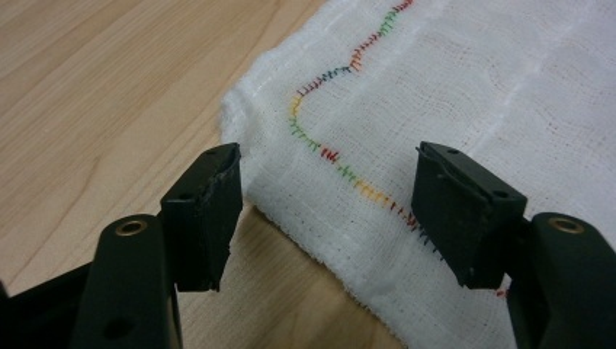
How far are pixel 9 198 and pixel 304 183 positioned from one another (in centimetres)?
11.3

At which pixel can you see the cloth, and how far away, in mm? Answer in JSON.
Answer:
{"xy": [451, 80], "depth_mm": 126}

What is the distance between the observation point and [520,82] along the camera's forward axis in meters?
0.124

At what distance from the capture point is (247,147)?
0.115m

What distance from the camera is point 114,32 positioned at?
150mm

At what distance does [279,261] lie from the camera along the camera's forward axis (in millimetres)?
103

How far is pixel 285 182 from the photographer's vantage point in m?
0.108

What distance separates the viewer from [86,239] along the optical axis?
110mm

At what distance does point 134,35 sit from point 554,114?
7.19 inches

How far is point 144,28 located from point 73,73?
0.038m

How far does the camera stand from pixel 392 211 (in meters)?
0.097

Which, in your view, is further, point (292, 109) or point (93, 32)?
point (93, 32)

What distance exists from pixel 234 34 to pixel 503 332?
15.0cm

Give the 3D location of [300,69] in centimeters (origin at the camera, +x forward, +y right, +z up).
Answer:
(13.2, -0.3, 4.4)

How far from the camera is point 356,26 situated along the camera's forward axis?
14.1 centimetres

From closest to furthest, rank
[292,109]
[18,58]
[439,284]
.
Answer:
[439,284] < [292,109] < [18,58]

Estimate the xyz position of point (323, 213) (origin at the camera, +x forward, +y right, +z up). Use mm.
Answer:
(101, 5, -12)

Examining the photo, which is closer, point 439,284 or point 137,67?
point 439,284
